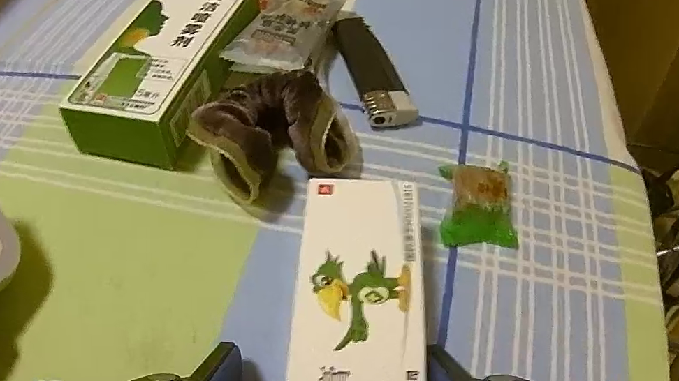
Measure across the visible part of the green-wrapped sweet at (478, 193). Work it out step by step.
Real size ≈ 3.1 cm
Edges: (478, 243), (479, 166)
Size in pixels = √((479 − 478)² + (243 − 166)²) = 77 px
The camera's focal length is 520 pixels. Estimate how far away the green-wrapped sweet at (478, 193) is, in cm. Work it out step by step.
Depth = focal length × real size / size in pixels = 520 × 3.1 / 77 = 20.9 cm
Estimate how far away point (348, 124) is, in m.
0.22
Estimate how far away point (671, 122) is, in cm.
70.3
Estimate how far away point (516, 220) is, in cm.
20.7
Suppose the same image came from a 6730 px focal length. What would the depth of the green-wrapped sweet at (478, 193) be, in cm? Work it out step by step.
Depth = focal length × real size / size in pixels = 6730 × 3.1 / 77 = 270.9 cm
